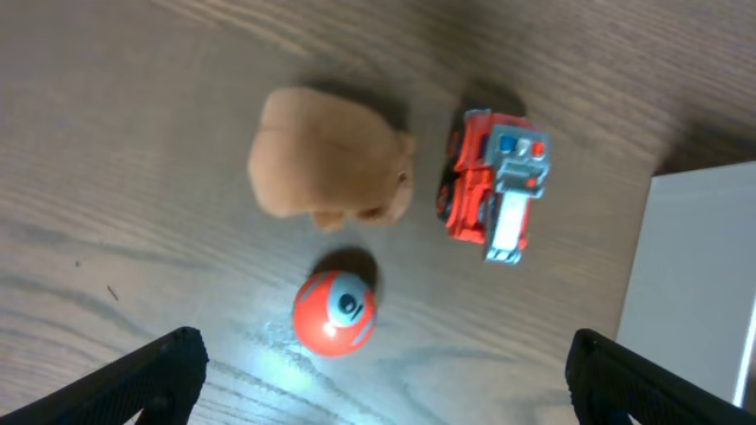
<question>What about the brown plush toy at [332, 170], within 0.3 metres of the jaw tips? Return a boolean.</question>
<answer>True</answer>
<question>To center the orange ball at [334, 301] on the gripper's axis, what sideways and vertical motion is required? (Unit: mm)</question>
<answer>You'd move 29 millimetres to the left and 86 millimetres down.</answer>
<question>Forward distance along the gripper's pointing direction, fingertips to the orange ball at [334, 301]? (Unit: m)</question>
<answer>Approx. 0.125 metres.</answer>
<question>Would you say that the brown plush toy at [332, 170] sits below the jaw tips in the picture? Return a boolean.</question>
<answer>False.</answer>
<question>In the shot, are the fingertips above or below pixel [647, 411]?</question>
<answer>The fingertips appear above pixel [647, 411] in the shot.</answer>
